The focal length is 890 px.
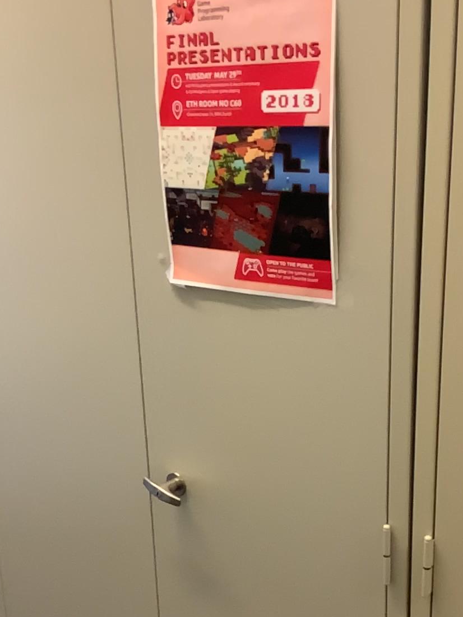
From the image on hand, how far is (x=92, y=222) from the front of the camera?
1475mm

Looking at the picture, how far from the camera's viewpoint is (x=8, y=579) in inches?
74.4

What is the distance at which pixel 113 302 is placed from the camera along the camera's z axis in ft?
4.86

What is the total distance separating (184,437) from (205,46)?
0.59 meters

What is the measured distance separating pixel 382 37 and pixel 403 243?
0.79ft

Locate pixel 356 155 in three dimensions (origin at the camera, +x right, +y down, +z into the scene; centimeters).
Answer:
(16, -19, 112)

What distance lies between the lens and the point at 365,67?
1089 millimetres

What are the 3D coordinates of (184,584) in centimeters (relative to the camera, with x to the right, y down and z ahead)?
(-8, 48, 151)

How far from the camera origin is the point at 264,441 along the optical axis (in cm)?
132

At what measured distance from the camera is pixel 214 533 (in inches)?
56.5

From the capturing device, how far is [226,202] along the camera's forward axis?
1254 millimetres

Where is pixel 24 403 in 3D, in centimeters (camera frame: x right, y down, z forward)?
(-39, 18, 171)

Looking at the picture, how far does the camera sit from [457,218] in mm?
1055

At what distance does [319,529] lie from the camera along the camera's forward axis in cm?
129

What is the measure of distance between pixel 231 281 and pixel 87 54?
418 millimetres
